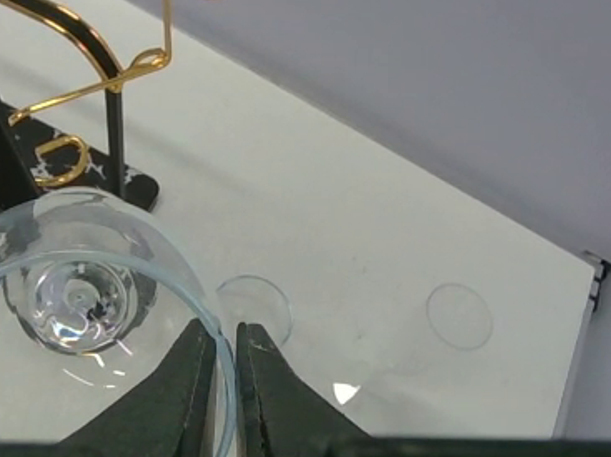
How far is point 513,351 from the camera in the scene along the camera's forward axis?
2.472 ft

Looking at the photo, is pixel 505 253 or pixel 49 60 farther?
pixel 505 253

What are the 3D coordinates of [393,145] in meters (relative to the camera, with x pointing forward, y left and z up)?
(0.845, -0.109, 0.104)

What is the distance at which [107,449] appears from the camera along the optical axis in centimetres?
7.2

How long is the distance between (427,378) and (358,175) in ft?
0.83

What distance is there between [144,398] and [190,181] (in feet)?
2.14

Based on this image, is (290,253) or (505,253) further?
(505,253)

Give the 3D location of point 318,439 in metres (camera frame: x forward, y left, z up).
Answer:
(0.079, -0.002, -0.026)

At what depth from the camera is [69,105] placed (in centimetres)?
72.8

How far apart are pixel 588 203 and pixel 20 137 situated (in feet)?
2.13

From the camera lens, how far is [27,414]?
153 millimetres

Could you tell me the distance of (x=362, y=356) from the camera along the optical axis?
2.280ft

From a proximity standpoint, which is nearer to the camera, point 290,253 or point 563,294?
point 290,253

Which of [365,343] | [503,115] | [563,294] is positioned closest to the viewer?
[365,343]

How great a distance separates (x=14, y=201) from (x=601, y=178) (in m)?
0.66

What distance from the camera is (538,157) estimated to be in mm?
781

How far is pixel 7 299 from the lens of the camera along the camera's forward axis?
0.490ft

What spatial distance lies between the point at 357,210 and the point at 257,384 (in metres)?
0.69

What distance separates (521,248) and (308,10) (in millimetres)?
382

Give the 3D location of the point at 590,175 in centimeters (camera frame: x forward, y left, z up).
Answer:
(77.2, -31.7, 5.9)

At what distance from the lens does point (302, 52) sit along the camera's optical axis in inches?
31.54

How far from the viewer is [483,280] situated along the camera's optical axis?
2.582ft

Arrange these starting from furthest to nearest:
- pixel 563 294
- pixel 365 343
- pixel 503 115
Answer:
1. pixel 563 294
2. pixel 503 115
3. pixel 365 343
